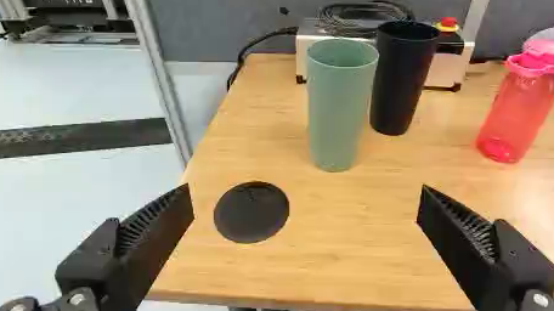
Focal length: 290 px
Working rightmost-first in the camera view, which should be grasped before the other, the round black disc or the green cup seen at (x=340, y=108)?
the green cup

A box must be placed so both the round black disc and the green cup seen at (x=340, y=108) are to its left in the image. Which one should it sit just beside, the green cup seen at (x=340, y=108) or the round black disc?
the green cup

